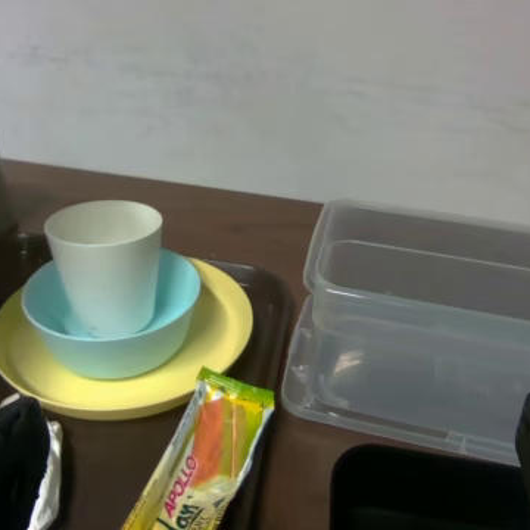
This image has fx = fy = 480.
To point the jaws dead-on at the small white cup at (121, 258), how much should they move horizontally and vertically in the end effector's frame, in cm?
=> 9.5 cm left, 4.9 cm down
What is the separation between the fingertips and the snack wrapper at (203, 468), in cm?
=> Around 17.8 cm
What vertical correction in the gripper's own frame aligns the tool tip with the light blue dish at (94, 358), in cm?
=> 10.7 cm down
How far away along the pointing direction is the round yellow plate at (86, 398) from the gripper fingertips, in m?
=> Around 0.167 m
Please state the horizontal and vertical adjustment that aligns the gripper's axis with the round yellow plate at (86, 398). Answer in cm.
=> 11.9 cm left, 13.2 cm down
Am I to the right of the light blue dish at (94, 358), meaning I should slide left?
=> Yes
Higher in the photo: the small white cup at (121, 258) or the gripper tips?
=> The small white cup at (121, 258)
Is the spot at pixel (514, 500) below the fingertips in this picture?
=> Yes
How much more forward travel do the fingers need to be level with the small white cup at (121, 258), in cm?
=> Around 19.8 cm
